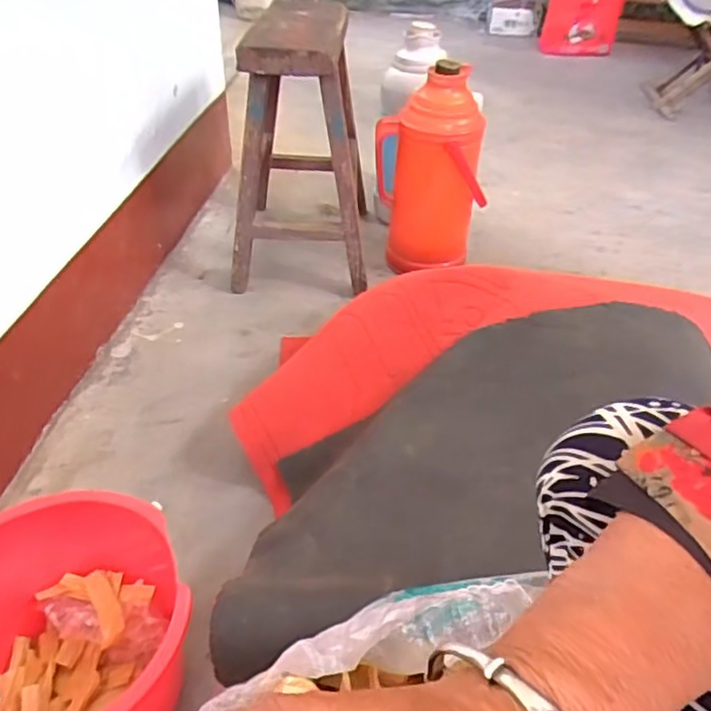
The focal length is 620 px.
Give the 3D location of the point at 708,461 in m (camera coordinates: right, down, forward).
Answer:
(0.140, 0.042, 0.247)

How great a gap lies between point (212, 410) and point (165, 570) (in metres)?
0.336

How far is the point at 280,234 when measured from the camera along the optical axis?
43.91 inches

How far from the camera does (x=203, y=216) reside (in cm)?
139.2

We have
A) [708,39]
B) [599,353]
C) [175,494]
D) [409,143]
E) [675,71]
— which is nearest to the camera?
[599,353]

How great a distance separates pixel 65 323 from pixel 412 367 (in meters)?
0.534

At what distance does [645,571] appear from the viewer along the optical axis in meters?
0.223

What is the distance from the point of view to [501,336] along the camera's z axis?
74.3 cm

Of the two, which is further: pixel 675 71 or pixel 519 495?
pixel 675 71

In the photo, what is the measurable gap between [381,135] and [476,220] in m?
0.358

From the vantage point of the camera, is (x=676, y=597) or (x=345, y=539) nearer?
(x=676, y=597)

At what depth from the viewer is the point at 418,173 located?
109.2 cm

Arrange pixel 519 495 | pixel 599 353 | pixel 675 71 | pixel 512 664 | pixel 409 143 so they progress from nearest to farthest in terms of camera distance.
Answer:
pixel 512 664, pixel 519 495, pixel 599 353, pixel 409 143, pixel 675 71

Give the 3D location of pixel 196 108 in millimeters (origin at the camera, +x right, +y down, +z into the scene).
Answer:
(-333, -518, 1300)

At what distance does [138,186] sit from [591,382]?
855 mm

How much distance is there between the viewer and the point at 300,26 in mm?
1000

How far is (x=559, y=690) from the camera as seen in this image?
191mm

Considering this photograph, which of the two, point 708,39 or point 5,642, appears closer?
point 5,642

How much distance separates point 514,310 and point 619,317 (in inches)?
4.86

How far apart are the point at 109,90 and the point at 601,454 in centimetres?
95.8

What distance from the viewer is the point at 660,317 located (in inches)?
29.81

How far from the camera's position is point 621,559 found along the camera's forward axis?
229 millimetres

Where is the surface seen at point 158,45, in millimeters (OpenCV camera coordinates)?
(-335, -528, 1054)
